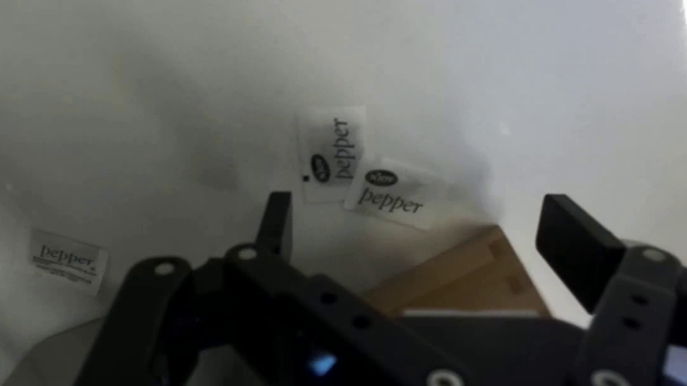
The distance from the camera to the lone pepper sachet is 0.206 meters.
The glossy counter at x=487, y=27 lies at roughly 0.157 meters from the camera.
The 3D distance between the lone pepper sachet at x=69, y=262 and the glossy counter comes to 0.198 meters.
Taking its longest dimension, the lone pepper sachet measures about 0.033 meters.
